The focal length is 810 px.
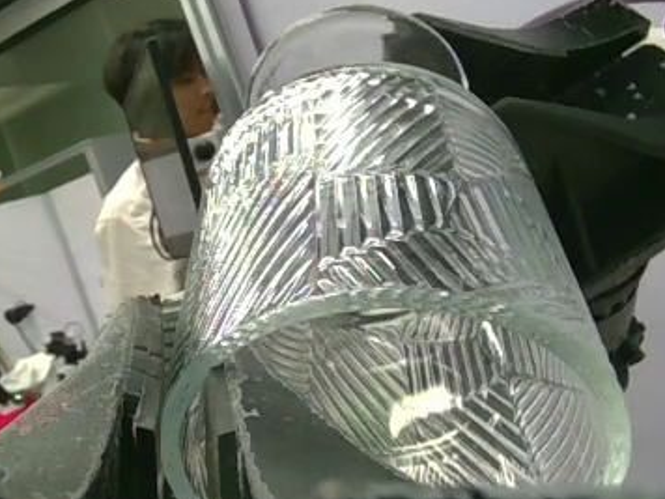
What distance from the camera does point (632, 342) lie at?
39.2 cm

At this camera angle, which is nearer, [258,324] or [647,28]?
[258,324]

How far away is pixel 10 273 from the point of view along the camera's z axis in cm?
379.5

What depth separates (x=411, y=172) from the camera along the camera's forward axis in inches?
5.52

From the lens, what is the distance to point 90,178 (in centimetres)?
363.8

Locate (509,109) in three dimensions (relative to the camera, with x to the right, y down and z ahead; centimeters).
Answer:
(4.2, -3.5, 20.6)

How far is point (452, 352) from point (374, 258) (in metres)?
0.04

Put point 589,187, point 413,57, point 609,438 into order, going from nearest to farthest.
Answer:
point 609,438 < point 413,57 < point 589,187

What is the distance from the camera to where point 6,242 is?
379.6cm

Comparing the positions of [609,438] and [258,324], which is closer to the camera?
[258,324]

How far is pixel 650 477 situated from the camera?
814 millimetres

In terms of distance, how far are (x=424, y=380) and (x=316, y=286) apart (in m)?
0.05

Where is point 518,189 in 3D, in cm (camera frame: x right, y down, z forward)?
(3.2, -1.1, 15.1)

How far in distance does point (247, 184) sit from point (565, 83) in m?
0.17

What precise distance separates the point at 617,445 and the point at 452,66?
0.367 feet

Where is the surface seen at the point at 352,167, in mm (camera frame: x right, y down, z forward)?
(3, -14, 141)

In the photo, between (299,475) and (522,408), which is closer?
(299,475)

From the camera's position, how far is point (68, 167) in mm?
3679

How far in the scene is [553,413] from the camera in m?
0.15

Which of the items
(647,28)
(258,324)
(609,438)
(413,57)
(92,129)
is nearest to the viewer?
(258,324)

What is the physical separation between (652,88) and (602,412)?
17.7 cm

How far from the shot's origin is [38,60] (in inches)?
162.58

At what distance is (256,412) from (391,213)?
5.0cm
